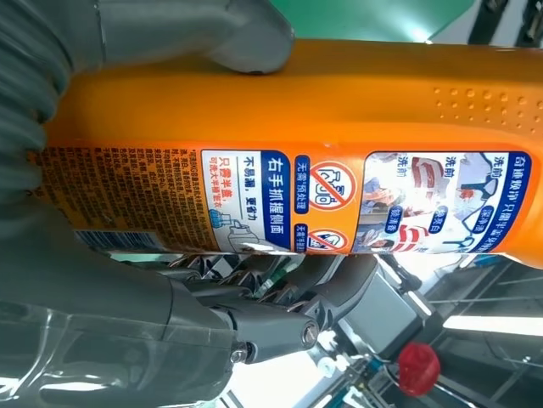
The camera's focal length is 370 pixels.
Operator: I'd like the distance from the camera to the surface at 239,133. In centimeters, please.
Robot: around 10.6 cm
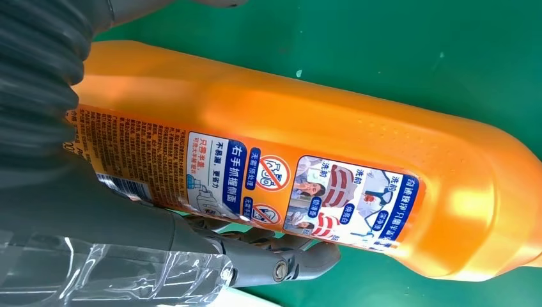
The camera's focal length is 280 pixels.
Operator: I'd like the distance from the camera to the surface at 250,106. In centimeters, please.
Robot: around 12.8 cm
